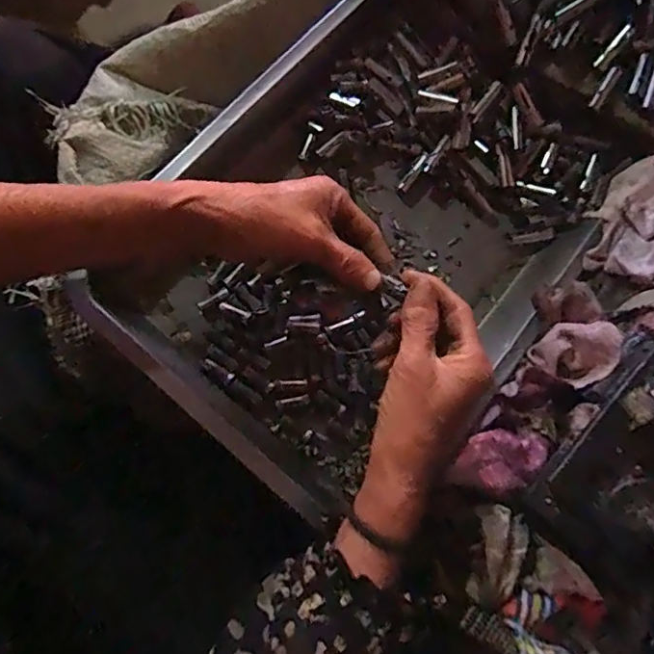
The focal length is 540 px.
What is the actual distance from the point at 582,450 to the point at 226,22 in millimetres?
421

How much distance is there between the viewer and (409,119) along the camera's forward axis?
0.43 meters

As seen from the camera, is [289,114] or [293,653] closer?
[293,653]

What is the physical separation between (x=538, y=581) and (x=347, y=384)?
0.18 m

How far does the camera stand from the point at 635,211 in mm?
405

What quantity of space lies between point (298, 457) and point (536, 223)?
26.6 centimetres

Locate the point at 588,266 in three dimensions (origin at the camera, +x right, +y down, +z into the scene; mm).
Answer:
(201, -49, 408)

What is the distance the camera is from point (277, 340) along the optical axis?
16.20 inches

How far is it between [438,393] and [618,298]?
0.613ft

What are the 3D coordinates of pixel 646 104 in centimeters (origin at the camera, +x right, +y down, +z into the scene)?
(24.1, -16.9, 38.1)

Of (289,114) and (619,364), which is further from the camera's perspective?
(289,114)

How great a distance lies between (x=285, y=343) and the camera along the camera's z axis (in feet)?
1.35

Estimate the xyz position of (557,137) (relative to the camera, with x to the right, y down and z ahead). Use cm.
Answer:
(18.6, -15.5, 41.4)

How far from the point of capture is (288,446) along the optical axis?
408mm

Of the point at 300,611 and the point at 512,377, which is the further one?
the point at 512,377

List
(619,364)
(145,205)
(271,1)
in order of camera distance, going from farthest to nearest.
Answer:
(271,1) > (619,364) > (145,205)

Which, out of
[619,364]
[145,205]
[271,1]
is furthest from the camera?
[271,1]

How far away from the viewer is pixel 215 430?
0.38 meters

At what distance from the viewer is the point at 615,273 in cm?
40.2

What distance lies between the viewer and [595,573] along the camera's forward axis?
0.38 meters

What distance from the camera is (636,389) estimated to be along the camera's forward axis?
1.181ft

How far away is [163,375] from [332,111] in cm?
24.1
